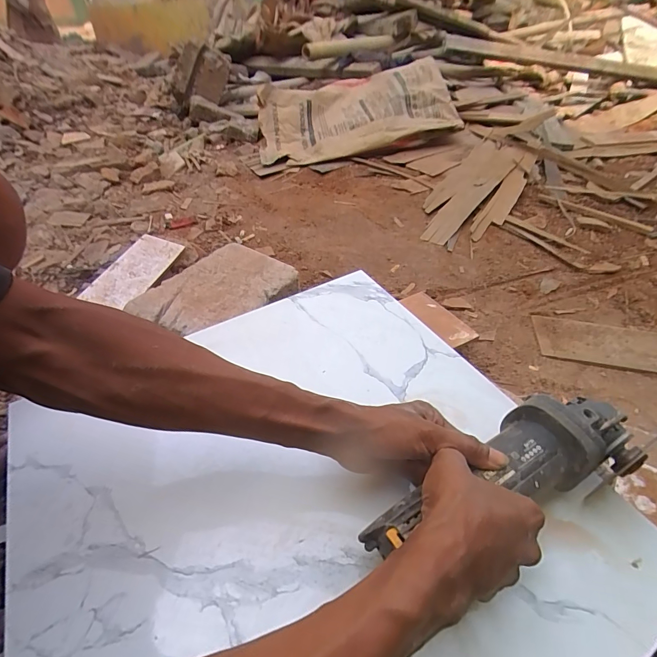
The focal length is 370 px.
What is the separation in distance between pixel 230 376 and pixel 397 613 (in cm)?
18.6

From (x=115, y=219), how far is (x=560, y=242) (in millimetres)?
1081

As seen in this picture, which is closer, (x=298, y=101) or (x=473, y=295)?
(x=473, y=295)

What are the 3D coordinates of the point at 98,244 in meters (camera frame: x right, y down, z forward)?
(-0.537, -0.197, 0.855)

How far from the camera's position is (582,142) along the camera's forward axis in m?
1.283

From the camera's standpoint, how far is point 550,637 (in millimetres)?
284

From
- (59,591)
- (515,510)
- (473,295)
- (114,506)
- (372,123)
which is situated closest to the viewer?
(515,510)

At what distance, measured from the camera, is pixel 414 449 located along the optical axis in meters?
0.303

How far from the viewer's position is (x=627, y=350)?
2.062 feet

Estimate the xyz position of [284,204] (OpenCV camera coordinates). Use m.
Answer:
(-0.120, -0.338, 1.004)

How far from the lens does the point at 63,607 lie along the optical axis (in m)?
0.296

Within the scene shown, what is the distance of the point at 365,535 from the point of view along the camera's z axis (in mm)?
288

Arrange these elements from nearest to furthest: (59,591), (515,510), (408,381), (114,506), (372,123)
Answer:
(515,510)
(59,591)
(114,506)
(408,381)
(372,123)

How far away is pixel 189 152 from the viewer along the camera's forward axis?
1233mm

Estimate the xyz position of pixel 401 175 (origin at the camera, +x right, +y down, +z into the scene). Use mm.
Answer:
(209, -439, 1057)

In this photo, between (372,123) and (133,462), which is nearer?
(133,462)

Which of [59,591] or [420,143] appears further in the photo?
[420,143]

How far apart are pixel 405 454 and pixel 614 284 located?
69.8 cm

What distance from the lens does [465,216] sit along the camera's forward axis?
0.877m

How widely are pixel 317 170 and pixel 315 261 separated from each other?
45.0 cm

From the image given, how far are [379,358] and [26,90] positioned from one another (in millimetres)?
1694

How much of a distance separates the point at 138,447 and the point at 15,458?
124 mm

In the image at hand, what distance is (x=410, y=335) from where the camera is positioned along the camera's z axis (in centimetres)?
50.3
